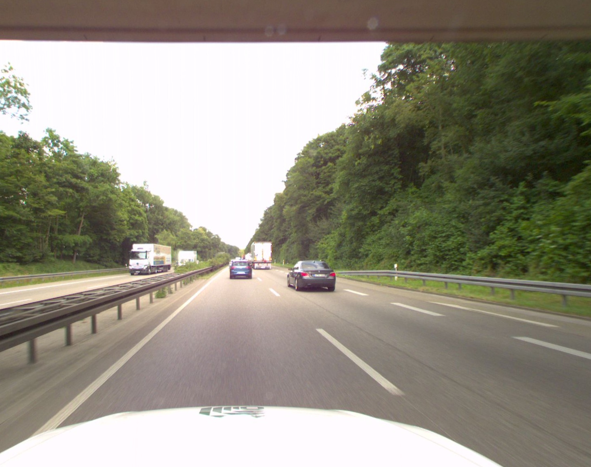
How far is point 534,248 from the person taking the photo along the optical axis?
17.5 metres

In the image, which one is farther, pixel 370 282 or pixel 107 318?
pixel 370 282

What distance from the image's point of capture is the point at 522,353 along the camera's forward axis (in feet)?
22.6

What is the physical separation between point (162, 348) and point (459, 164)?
2141 cm

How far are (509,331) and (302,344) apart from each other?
15.1ft

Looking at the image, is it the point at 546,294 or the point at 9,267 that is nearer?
the point at 546,294

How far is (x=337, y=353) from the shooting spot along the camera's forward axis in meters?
6.43

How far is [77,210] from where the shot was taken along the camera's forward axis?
48.0 meters

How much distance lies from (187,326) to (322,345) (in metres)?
3.38

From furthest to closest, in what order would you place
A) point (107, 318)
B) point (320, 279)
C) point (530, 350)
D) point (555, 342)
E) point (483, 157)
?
point (483, 157)
point (320, 279)
point (107, 318)
point (555, 342)
point (530, 350)

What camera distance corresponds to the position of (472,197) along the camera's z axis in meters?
22.4

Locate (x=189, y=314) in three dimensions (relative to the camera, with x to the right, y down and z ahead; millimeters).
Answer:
(-2964, 2199, 10422)

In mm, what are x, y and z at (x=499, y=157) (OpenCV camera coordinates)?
(9261, -3462, 20886)

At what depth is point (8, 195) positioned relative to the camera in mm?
33999

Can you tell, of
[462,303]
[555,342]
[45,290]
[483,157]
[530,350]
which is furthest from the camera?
[45,290]

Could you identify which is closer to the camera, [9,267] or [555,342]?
[555,342]

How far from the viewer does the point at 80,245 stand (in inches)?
1848

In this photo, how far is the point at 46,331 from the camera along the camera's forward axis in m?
5.12

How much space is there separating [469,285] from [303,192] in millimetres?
42351

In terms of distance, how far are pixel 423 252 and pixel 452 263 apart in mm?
3363

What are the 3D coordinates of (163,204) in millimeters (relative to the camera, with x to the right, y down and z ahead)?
(-26503, -5761, 75673)

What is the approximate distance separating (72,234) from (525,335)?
55.6 m

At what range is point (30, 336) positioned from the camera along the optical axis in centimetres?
471
